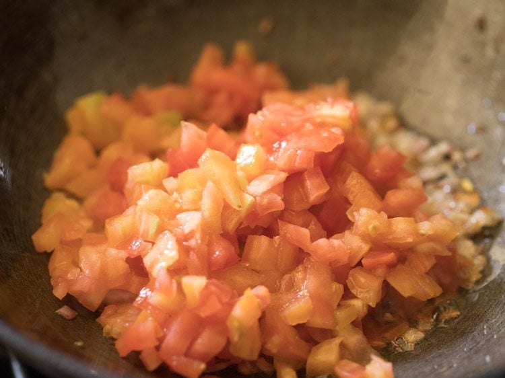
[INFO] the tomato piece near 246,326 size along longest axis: 1.7 cm.
